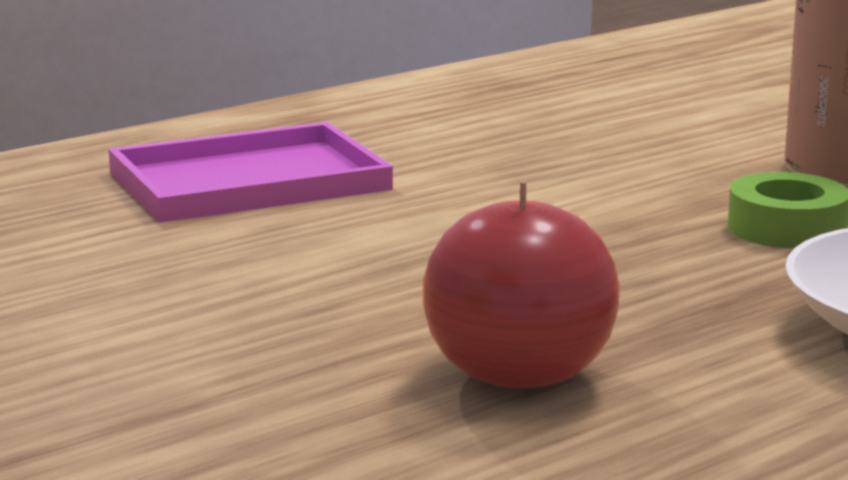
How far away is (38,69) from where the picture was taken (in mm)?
1240

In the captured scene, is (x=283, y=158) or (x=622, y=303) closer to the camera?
(x=622, y=303)

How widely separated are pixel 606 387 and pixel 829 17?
0.938ft

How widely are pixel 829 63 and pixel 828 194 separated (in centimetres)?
8.1

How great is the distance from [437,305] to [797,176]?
0.272 m

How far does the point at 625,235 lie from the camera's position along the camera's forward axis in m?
0.856

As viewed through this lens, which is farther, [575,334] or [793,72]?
[793,72]

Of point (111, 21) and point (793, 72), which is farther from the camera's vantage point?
point (111, 21)

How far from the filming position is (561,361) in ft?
2.193

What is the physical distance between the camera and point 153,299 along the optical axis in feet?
2.554

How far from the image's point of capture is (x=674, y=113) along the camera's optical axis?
3.444 ft

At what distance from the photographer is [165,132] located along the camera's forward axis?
1.011 metres

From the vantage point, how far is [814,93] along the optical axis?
910 millimetres

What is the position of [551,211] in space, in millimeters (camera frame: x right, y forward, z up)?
(47, 682, 10)

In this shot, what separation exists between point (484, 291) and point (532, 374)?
3.7 cm

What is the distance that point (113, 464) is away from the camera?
0.634 metres

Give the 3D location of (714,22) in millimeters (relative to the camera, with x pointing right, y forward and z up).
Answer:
(198, 1263, 148)
